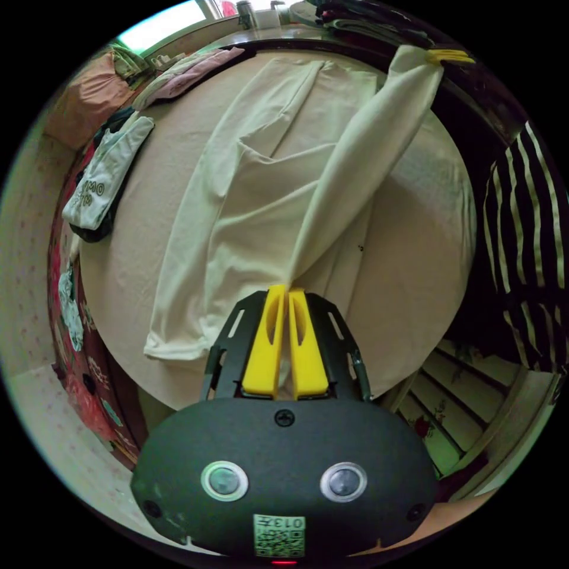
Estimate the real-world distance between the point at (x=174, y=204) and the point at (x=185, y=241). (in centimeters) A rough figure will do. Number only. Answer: 7
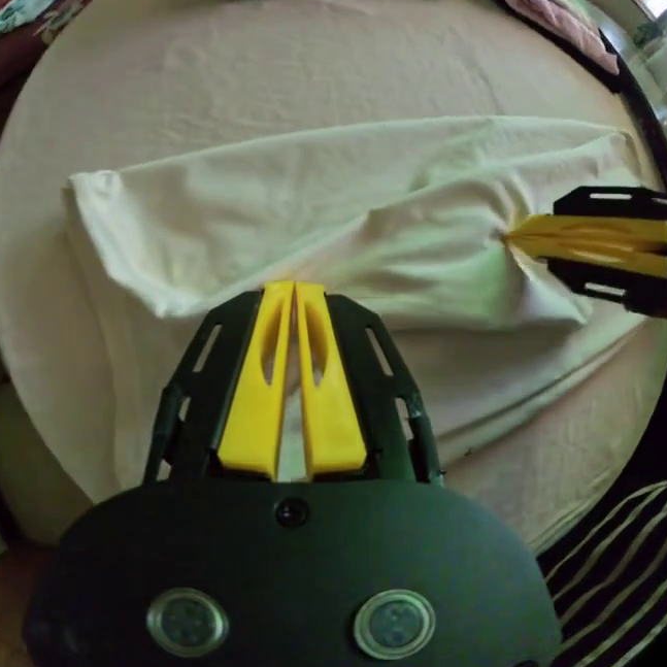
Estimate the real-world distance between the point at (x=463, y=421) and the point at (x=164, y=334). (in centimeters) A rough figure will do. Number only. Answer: 21
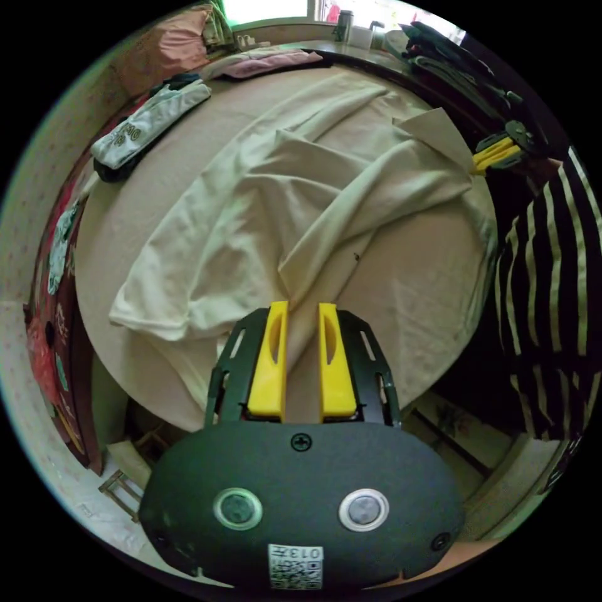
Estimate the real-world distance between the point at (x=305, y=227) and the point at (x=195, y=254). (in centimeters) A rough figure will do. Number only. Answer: 13
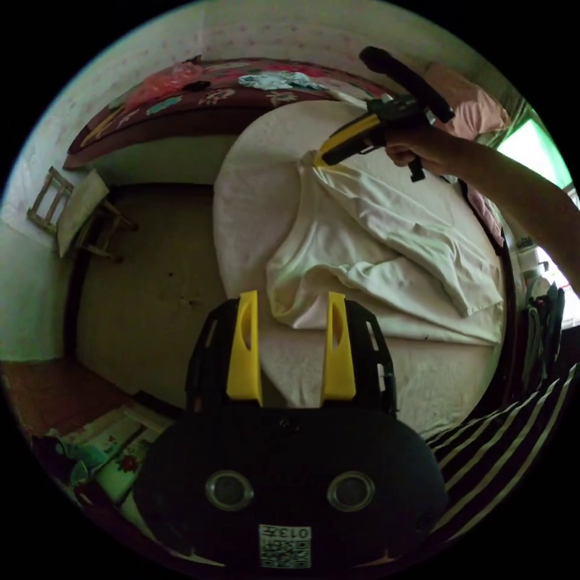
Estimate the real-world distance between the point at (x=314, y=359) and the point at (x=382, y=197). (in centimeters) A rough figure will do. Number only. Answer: 28
